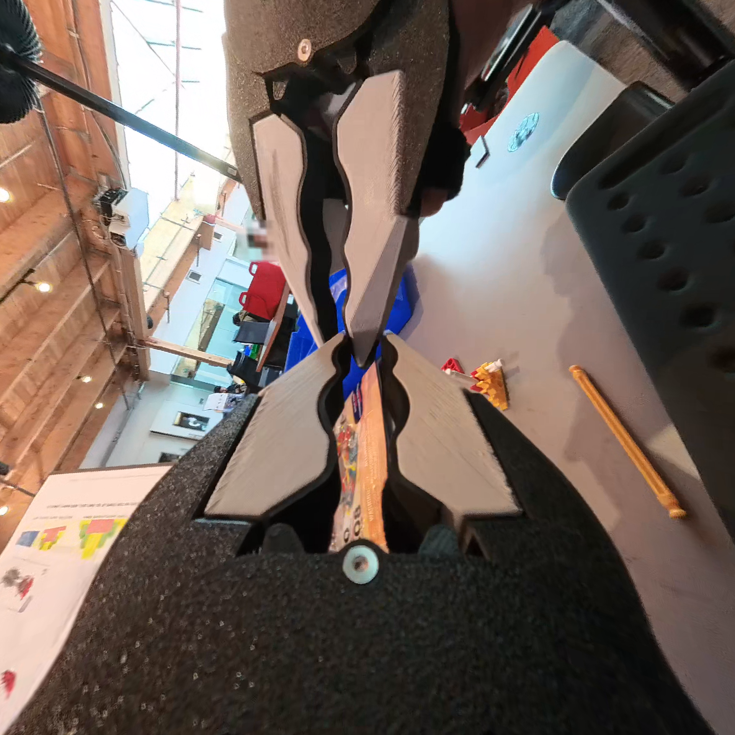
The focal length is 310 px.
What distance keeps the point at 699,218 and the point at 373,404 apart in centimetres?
31.4

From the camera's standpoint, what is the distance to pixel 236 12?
4.31 inches

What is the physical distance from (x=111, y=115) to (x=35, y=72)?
0.755ft

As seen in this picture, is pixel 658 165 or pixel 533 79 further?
pixel 533 79

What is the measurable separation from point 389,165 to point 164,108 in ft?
20.966

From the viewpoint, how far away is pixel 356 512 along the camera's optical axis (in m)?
0.362

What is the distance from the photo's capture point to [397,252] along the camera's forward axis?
112mm

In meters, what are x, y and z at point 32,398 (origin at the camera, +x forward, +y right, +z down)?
(4.315, -4.690, 0.431)

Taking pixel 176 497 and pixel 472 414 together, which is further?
pixel 472 414

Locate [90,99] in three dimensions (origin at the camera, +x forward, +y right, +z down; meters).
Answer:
(1.057, -0.950, -0.919)

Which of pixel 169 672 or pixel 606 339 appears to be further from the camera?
pixel 606 339

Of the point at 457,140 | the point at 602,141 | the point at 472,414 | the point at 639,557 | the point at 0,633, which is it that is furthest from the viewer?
the point at 0,633

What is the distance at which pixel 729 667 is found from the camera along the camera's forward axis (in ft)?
0.356

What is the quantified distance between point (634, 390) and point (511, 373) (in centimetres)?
8.1

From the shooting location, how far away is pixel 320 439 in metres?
0.079

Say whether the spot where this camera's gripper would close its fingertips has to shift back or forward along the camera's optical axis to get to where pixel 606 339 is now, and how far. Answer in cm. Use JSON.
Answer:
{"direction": "forward", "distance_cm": 2.7}

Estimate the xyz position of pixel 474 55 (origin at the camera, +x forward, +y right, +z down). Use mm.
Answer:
(109, 38, -111)

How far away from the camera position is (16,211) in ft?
10.622

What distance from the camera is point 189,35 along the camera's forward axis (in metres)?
4.279

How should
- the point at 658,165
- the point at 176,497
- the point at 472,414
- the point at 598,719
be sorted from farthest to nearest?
the point at 658,165 → the point at 472,414 → the point at 176,497 → the point at 598,719

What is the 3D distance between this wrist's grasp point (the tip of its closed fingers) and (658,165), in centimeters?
18.0

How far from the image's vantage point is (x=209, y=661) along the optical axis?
0.041 metres

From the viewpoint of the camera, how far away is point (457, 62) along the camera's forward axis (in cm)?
9.2

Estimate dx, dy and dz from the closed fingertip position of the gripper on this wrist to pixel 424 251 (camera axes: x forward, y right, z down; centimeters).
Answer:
(28.6, 8.1, -15.0)

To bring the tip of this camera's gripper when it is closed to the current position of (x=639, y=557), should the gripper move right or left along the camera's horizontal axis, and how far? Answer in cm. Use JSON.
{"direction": "right", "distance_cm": 12.2}

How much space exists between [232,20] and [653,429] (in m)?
0.244

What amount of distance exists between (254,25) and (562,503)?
17.4 cm
